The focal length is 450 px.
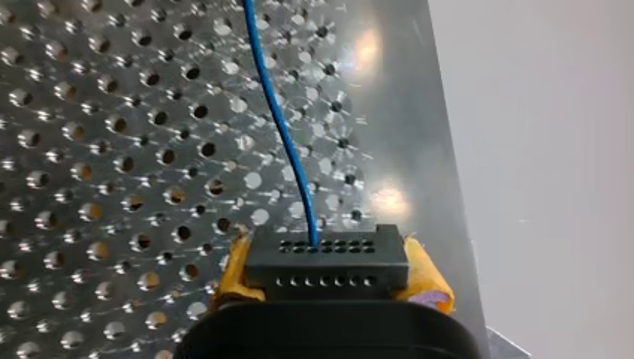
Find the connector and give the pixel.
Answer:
[326,262]

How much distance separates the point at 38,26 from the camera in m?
0.217

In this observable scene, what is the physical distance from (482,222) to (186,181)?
6.64 inches

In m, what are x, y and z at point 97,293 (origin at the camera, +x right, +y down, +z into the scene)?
(-0.108, 0.050, 0.222)

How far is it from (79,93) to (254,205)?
0.330ft

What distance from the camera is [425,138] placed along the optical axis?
0.249m

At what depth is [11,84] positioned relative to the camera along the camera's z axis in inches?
8.48

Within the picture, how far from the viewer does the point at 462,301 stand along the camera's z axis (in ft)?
0.833

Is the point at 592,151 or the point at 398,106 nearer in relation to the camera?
the point at 398,106

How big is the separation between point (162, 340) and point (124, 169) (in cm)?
8.7

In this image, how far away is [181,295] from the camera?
0.228 meters

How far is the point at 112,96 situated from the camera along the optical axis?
223 millimetres

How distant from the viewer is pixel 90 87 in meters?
0.221

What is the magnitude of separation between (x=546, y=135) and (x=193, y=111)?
203 mm

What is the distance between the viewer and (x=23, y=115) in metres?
0.216

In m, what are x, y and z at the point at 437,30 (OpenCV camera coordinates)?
(0.067, -0.091, 0.254)

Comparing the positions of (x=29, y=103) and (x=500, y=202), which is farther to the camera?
(x=500, y=202)

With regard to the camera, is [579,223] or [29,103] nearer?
[29,103]
